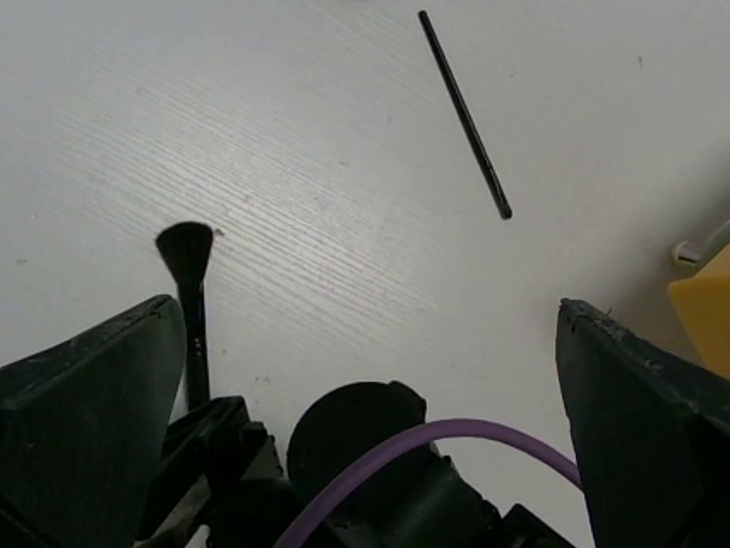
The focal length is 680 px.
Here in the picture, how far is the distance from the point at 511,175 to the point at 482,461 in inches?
8.88

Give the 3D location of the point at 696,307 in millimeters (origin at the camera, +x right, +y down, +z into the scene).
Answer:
(227, 23, 452)

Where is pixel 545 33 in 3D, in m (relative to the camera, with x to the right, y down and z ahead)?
(0.154, -0.205, 0.557)

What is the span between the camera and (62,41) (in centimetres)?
43.0

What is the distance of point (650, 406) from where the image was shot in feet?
0.305

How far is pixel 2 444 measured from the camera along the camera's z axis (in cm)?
8.5

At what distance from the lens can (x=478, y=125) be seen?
53.1 cm

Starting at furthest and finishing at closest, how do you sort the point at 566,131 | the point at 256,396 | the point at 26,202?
1. the point at 566,131
2. the point at 256,396
3. the point at 26,202

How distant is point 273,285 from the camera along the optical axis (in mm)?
469

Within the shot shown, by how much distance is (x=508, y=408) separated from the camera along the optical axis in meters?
0.527

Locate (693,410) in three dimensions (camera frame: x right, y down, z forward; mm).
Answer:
(41, 17, 84)

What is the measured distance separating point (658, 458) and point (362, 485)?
0.168m

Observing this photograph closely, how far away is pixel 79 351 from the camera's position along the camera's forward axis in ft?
0.362

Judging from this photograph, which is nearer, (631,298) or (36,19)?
(36,19)

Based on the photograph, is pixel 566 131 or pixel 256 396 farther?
pixel 566 131

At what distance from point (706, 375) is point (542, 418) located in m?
0.460

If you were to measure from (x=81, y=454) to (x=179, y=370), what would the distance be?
46 mm

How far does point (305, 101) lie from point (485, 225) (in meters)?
0.169

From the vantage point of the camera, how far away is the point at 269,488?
0.330 metres

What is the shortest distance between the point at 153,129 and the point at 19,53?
9.1cm

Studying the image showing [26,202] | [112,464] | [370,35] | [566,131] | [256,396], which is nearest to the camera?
[112,464]

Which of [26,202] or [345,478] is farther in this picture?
[26,202]

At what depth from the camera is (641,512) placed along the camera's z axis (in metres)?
0.098
